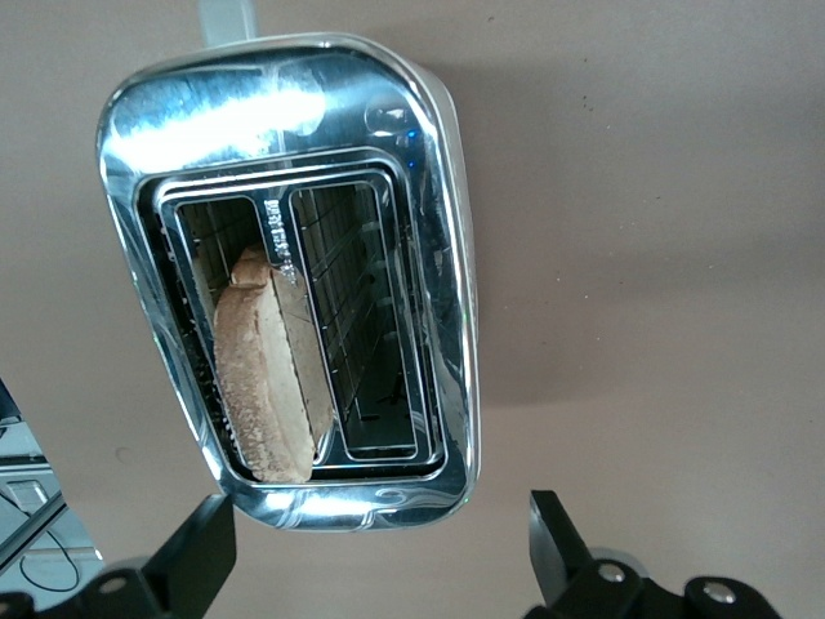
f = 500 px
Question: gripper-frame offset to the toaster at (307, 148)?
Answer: 3.2 centimeters left, 12.4 centimeters up and 4.2 centimeters forward in the gripper frame.

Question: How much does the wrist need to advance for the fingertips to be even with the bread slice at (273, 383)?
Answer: Still 4.2 centimeters.

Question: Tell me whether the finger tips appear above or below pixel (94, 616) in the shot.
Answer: In the shot, the finger tips are above pixel (94, 616).

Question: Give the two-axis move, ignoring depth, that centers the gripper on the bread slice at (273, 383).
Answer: 4.8 centimeters left and 3.1 centimeters up in the gripper's own frame.

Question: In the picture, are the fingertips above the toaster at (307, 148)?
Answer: No.

